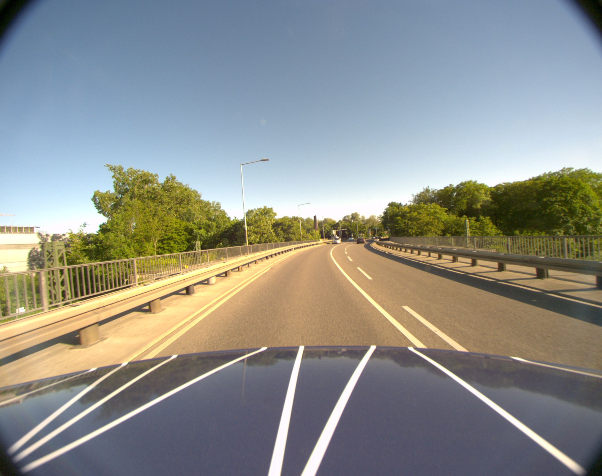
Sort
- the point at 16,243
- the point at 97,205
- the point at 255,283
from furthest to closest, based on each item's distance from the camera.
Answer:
the point at 16,243 > the point at 97,205 > the point at 255,283

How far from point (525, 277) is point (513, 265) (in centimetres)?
75

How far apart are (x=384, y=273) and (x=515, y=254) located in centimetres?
645

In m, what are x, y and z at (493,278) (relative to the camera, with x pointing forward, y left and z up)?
(7.24, -6.56, -1.29)

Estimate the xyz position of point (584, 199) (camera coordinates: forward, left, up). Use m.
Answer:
(51.70, -68.91, 9.94)

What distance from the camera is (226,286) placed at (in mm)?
7356

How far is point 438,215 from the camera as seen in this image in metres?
54.4

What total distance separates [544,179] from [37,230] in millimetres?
161686

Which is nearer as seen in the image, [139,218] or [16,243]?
[139,218]

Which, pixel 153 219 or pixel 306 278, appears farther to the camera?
pixel 153 219

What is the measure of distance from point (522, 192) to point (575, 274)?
78.3 m

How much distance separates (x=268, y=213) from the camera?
156 feet

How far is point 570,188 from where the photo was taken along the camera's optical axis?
50170 millimetres

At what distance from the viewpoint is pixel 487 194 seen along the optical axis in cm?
5804

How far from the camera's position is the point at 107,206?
56118mm

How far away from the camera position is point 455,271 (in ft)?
29.4

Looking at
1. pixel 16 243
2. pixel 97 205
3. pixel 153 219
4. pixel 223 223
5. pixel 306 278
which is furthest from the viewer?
pixel 16 243

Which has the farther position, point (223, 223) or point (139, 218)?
point (223, 223)

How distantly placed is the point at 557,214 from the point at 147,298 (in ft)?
255

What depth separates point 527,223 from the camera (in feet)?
177

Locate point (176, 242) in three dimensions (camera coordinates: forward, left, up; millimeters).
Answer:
(45783, 27177, -372)

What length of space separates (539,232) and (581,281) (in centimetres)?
6596

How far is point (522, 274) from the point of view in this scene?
7283mm
